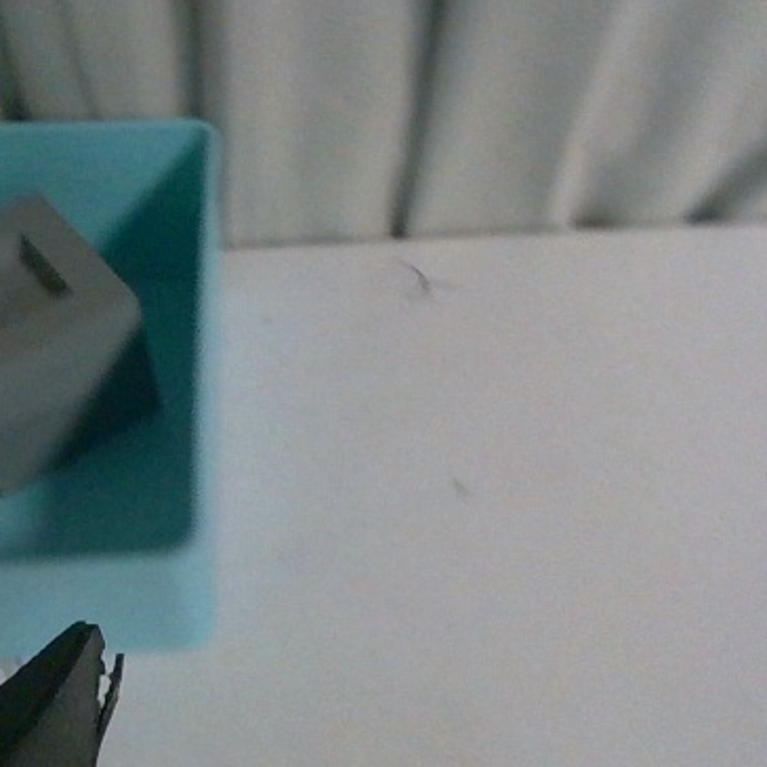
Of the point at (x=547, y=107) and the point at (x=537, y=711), the point at (x=547, y=107) is higher.
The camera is 35.4 cm above the work surface.
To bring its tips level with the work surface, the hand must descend 25.8 cm.
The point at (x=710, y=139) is 5.9 cm above the work surface.
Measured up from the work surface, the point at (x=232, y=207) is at 3.6 cm.
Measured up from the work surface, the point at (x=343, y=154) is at 6.4 cm.
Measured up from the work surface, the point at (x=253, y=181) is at 5.4 cm.
